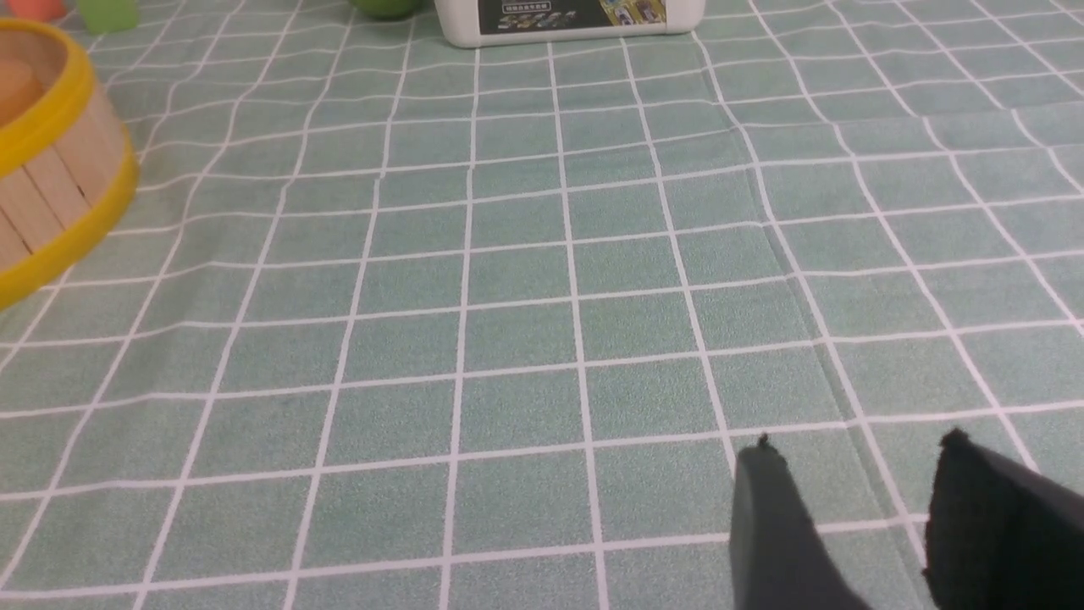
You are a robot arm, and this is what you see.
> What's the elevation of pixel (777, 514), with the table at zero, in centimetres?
13.2 cm
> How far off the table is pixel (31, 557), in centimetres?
0.0 cm
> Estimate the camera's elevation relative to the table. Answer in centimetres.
21.3 cm
